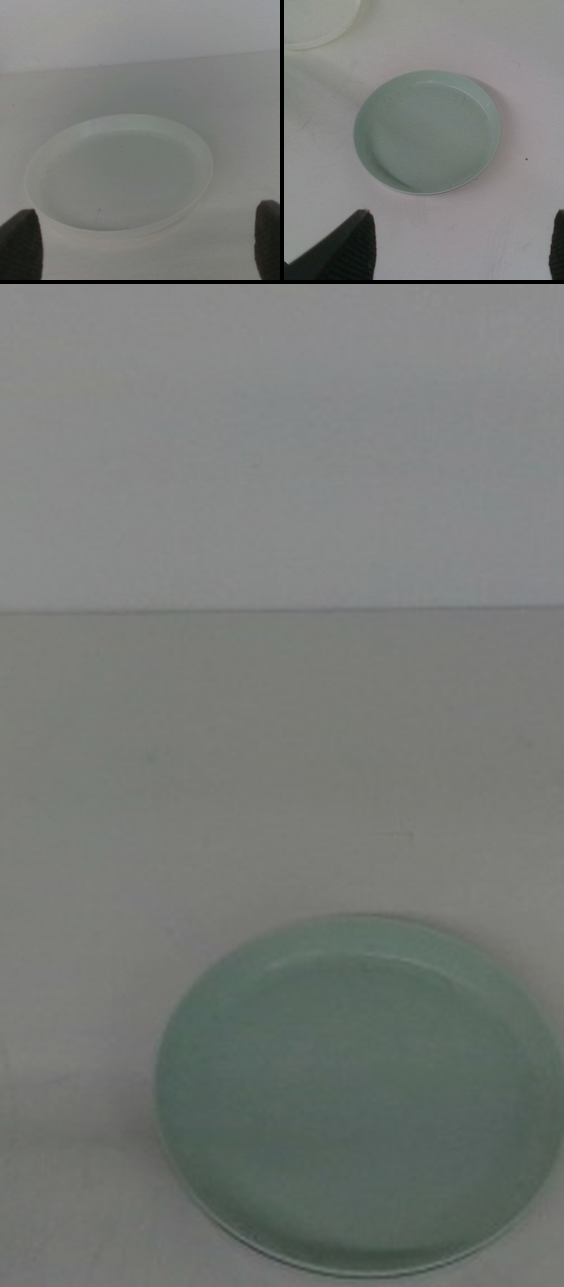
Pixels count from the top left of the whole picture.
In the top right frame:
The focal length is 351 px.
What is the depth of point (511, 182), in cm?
41.3
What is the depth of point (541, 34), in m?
0.525
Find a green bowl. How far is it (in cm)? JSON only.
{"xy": [428, 133], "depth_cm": 45.0}
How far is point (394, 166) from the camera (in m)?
0.430
